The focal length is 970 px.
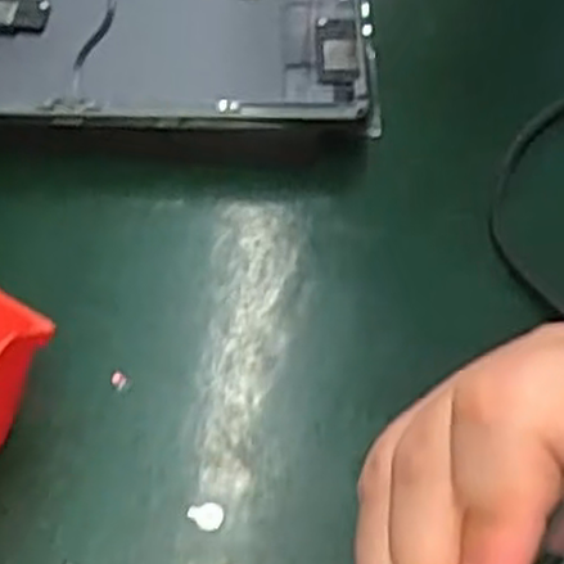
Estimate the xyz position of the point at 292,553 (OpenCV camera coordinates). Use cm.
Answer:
(0.4, 9.5, 34.0)

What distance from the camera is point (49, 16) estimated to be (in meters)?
0.434

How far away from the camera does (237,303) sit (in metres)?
0.390

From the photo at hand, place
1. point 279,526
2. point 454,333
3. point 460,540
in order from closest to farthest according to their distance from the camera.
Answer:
point 460,540 < point 279,526 < point 454,333

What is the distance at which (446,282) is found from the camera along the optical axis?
40.0 centimetres

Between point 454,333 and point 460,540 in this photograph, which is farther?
point 454,333

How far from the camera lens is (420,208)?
421 mm

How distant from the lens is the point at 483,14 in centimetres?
53.9

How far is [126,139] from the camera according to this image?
1.343 ft

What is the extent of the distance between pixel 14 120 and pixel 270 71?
4.41 inches

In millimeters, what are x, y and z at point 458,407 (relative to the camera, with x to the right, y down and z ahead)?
(34, 24, 190)

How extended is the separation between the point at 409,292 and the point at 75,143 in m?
0.153

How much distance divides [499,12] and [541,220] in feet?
0.533

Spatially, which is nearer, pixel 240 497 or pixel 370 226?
pixel 240 497

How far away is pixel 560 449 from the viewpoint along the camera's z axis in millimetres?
183

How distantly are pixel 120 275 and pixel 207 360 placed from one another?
5.5cm

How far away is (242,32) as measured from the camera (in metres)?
0.442

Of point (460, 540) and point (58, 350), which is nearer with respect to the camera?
point (460, 540)

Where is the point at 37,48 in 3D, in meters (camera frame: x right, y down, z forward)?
(-0.107, -0.103, 0.424)

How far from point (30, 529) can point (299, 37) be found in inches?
9.46

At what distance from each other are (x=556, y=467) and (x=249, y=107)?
10.39 inches

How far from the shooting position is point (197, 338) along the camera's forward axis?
1.251ft

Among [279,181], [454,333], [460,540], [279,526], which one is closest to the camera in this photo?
[460,540]
